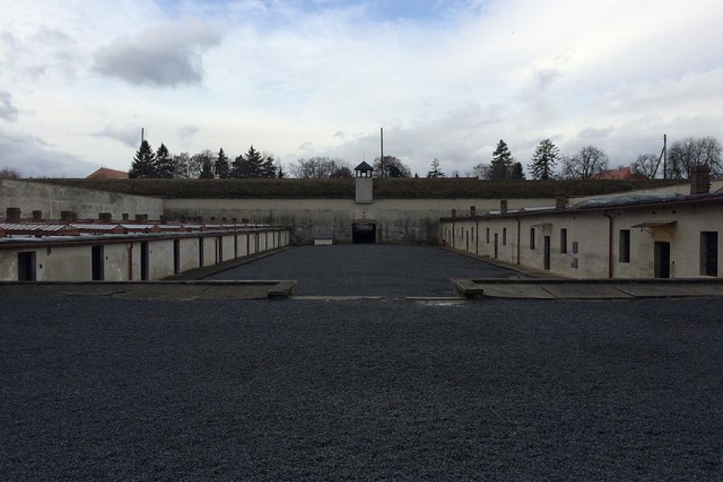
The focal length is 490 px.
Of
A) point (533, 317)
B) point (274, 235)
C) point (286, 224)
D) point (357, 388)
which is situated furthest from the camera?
point (286, 224)

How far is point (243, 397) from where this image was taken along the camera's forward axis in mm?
4508

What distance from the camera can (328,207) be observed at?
5097 centimetres

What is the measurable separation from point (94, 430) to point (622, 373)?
497 cm

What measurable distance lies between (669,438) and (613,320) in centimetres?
401

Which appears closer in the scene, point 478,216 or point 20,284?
point 20,284

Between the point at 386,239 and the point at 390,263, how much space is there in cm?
2635

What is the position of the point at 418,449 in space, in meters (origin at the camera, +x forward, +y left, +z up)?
(3.52, -0.40, -1.49)

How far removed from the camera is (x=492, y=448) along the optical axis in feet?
11.6

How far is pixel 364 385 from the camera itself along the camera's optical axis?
15.9ft

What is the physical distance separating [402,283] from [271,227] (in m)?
29.4

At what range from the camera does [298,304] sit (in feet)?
29.3

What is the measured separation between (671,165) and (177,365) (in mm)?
84960

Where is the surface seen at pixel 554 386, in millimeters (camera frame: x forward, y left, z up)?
(4770, -1871, -1412)

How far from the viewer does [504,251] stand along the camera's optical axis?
28484 millimetres

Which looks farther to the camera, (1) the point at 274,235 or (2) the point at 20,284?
(1) the point at 274,235

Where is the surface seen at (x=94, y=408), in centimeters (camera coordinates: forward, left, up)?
(423, 229, -144)

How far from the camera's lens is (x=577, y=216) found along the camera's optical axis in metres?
19.2

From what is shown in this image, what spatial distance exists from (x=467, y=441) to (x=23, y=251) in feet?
38.4

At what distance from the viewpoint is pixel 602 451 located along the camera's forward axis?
349 cm

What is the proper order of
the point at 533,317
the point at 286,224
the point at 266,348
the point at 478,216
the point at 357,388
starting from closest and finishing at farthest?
the point at 357,388
the point at 266,348
the point at 533,317
the point at 478,216
the point at 286,224

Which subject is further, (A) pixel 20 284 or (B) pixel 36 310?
(A) pixel 20 284

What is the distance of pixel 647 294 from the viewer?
8.95 m
